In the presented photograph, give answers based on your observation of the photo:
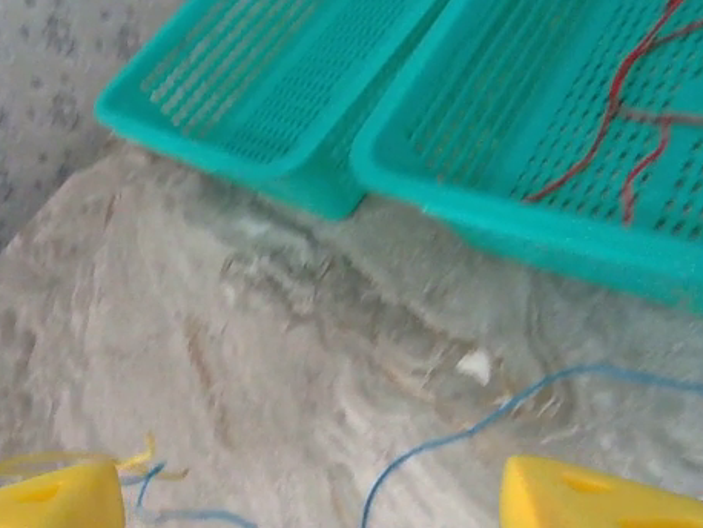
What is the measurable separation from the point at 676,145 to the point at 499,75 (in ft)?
0.381

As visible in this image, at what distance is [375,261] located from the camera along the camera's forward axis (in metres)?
0.425

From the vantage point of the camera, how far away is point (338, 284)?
0.425 meters

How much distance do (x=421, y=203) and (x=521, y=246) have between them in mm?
73

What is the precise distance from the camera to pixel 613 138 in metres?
0.400

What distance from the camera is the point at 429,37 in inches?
14.40

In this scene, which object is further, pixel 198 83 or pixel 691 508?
pixel 198 83

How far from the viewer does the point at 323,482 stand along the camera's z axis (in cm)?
34.9

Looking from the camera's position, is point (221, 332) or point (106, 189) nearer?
point (221, 332)

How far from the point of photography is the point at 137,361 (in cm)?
45.9

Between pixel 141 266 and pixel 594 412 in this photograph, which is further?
pixel 141 266

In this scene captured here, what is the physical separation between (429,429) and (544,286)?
10.9 centimetres

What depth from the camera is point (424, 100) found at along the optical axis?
36.0 cm

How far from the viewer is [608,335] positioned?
1.100 feet

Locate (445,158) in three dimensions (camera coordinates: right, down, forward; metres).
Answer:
(0.059, -0.066, 0.382)

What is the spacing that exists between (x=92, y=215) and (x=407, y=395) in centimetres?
40.2

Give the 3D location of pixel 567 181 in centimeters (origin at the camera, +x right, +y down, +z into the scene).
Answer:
(13.8, -5.3, 39.5)
